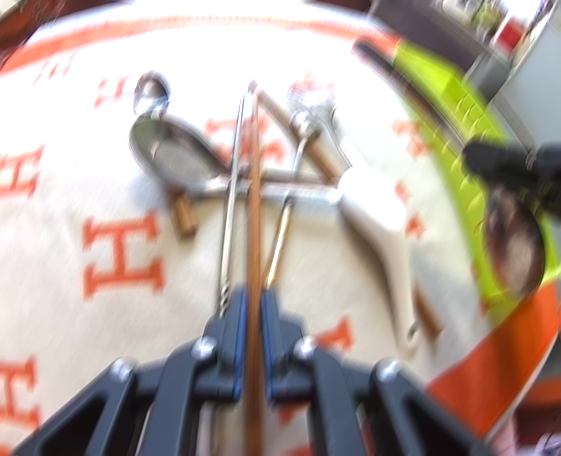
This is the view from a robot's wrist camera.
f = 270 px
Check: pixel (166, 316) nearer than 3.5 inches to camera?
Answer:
no
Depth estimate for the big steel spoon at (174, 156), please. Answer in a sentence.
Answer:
As far as I can tell, the big steel spoon at (174, 156) is 5.3 inches from the camera.
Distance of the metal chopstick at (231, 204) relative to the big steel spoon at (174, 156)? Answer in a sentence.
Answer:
The big steel spoon at (174, 156) and the metal chopstick at (231, 204) sit about 1.6 inches from each other.
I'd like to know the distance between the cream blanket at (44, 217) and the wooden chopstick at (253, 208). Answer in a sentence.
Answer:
Going straight from the cream blanket at (44, 217) to the wooden chopstick at (253, 208) covers 5.2 inches.
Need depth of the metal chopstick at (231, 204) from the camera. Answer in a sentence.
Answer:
The metal chopstick at (231, 204) lies at roughly 5.8 inches from the camera.
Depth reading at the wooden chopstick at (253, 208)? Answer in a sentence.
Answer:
From where the picture was taken, the wooden chopstick at (253, 208) is about 5.7 inches away.
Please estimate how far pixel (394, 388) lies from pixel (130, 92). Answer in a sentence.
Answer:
Taking depth into account, pixel (394, 388) and pixel (130, 92) are 9.6 inches apart.
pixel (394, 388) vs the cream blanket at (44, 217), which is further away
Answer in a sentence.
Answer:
Of pixel (394, 388) and the cream blanket at (44, 217), the one with the larger depth is the cream blanket at (44, 217).
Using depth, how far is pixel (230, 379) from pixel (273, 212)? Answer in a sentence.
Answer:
The segment joining pixel (230, 379) and pixel (273, 212) has a length of 4.1 inches.
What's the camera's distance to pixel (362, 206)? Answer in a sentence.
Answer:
The distance between the camera and pixel (362, 206) comes out to 5.9 inches.
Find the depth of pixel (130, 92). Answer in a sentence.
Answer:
Pixel (130, 92) appears at a camera distance of 6.9 inches.
